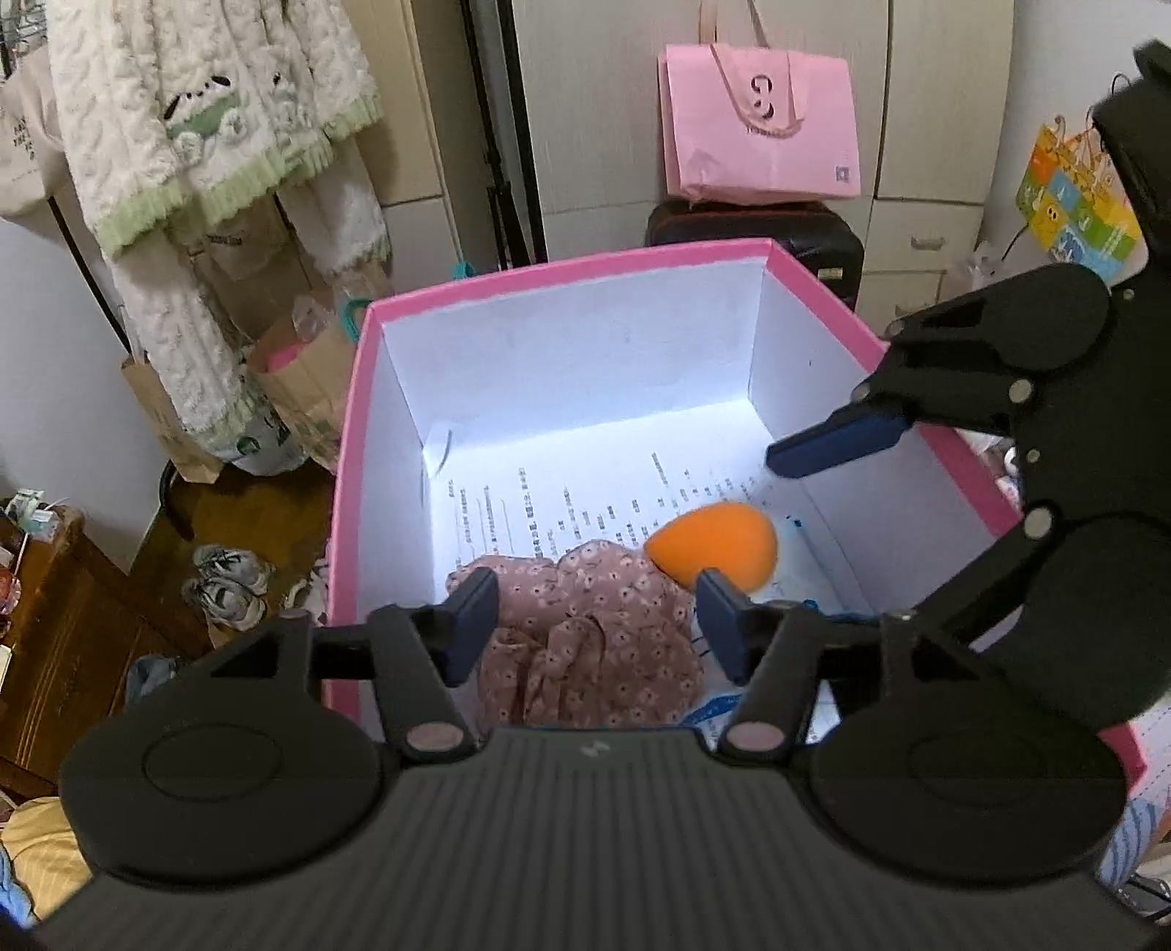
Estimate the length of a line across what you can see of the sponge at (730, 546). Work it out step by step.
True size ~ 5.4 cm
Edges: (646, 542), (778, 549)
Size in the image = sqrt((778 - 646)**2 + (549 - 542)**2) = 132 px
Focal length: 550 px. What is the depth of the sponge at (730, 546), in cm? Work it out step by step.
Distance = focal length * true size / size in the image = 550 * 5.4 / 132 = 22.5 cm
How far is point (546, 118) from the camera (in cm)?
78.8
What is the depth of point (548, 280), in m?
0.249
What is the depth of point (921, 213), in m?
0.949
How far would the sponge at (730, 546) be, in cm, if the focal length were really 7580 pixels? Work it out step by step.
Distance = focal length * true size / size in the image = 7580 * 5.4 / 132 = 310.1 cm
